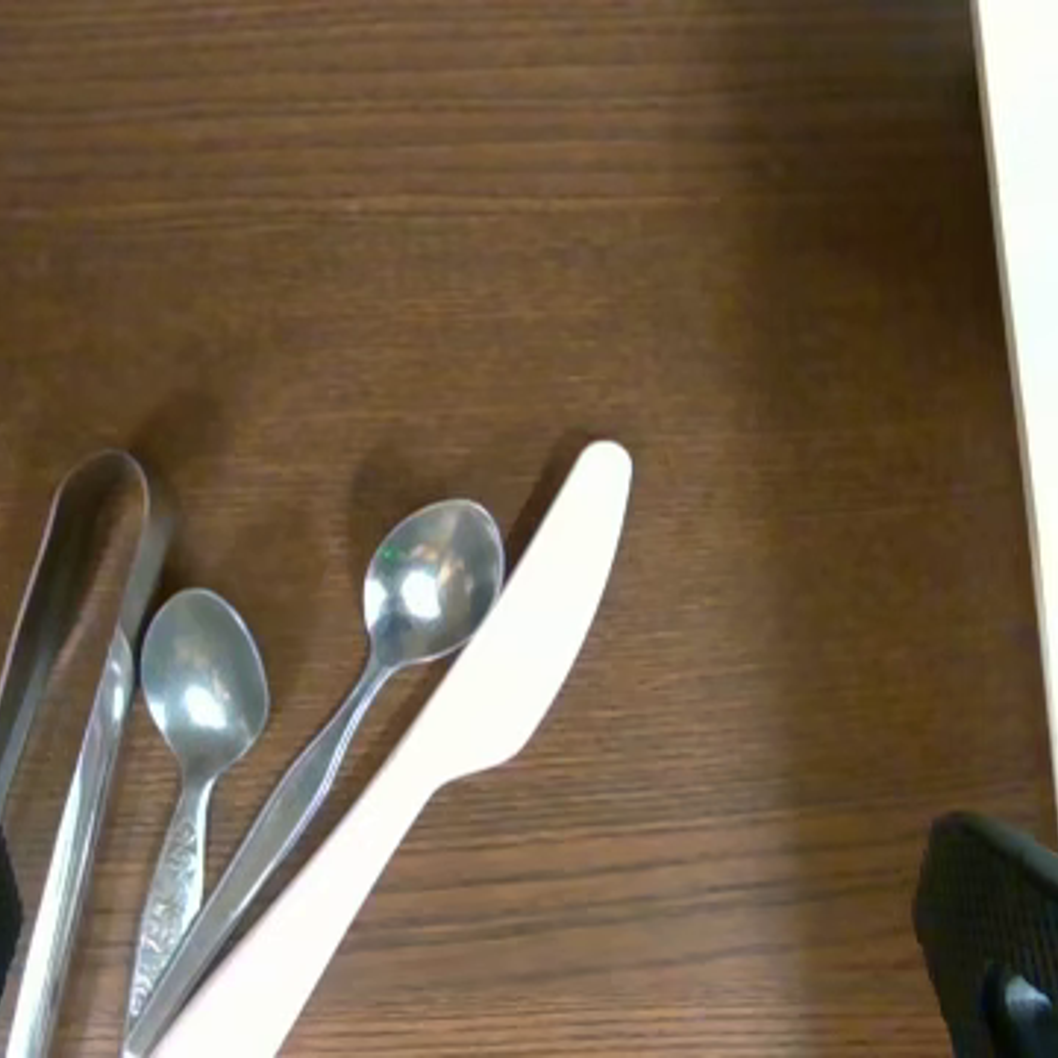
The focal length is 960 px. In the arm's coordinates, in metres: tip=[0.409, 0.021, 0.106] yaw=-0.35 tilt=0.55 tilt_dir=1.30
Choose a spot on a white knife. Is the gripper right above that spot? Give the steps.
White knife: at (480, 718)
Going straight down, the gripper lands at: (491, 736)
Gap right in the picture ≈ -0.002 m
Gap up in the picture ≈ 0.003 m
Picture right, in the arm's axes = (cos(yaw), sin(yaw)) = (cos(-0.35), sin(-0.35)) = (0.939, -0.343)
Picture up, in the arm's axes = (-sin(yaw), cos(yaw)) = (0.343, 0.939)
Move = gap right · picture right + gap up · picture up = -0.002 · (0.939, -0.343) + 0.003 · (0.343, 0.939) = (-0.001, 0.004) m
Goal = tip + move = (0.409, 0.021) + (-0.001, 0.004) = (0.408, 0.025) m
Length of the move = √((-0.001)² + 0.004²) = 0.004 m
Lined up (within 0.02 m)? 0.004 < 0.02, so yes
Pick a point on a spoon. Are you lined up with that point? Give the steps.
Spoon: at (198, 665)
Going straight down, the gripper lands at: (491, 736)
Gap right in the picture ≈ -0.059 m
Gap up in the picture ≈ 0.015 m
Picture right, in the arm's axes = (cos(yaw), sin(yaw)) = (cos(-0.35), sin(-0.35)) = (0.939, -0.343)
Picture up, in the arm's axes = (-sin(yaw), cos(yaw)) = (0.343, 0.939)
Move = gap right · picture right + gap up · picture up = -0.059 · (0.939, -0.343) + 0.015 · (0.343, 0.939) = (-0.050, 0.034) m
Goal = tip + move = (0.409, 0.021) + (-0.050, 0.034) = (0.359, 0.055) m
Length of the move = √((-0.050)² + 0.034²) = 0.060 m
Lined up (within 0.02 m)? 0.060 ≥ 0.02, so no
